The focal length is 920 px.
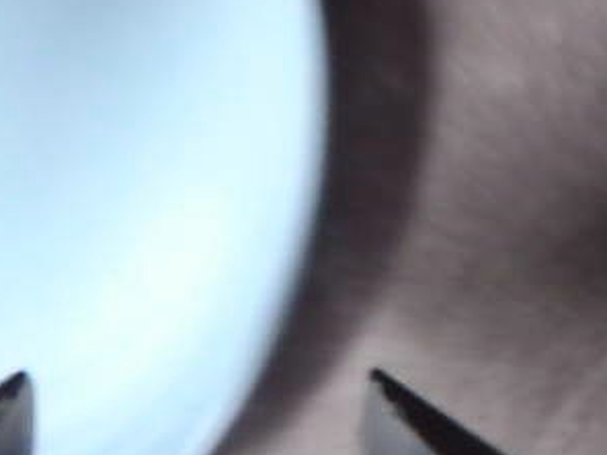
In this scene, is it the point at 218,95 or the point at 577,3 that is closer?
the point at 577,3

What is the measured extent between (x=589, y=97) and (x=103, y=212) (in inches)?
3.96

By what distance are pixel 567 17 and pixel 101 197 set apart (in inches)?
3.95

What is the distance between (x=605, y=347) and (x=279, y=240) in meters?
0.060

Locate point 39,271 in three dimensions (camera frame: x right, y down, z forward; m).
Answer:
(-0.060, 0.010, 0.206)

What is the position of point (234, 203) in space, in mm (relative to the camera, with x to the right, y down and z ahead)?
(-14, -5, 185)

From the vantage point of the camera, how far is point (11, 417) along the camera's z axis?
111 mm

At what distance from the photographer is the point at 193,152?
0.190m

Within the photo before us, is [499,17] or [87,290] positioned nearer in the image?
[499,17]

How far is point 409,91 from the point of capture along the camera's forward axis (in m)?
0.173

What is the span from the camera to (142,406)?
0.188 m

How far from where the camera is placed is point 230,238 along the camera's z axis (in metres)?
0.185

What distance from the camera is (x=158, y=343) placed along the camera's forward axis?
0.622 feet

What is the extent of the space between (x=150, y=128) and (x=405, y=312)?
67mm

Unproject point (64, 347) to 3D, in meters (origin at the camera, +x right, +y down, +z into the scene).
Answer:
(-0.053, 0.027, 0.201)

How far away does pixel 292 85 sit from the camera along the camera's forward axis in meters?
0.176

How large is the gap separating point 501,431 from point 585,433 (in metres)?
0.013

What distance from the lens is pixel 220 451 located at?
18.6 cm

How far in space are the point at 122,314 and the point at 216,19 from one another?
66 mm

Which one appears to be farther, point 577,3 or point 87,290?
point 87,290

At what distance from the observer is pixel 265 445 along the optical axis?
0.182 meters
